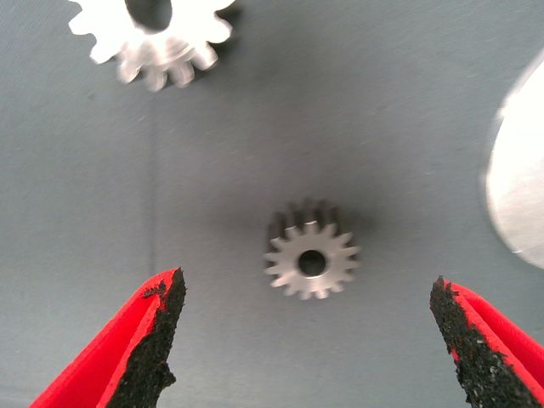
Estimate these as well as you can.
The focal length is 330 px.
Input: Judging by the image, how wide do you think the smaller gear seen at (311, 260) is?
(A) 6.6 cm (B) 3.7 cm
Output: B
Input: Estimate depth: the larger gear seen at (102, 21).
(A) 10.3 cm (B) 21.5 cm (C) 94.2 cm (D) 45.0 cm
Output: A
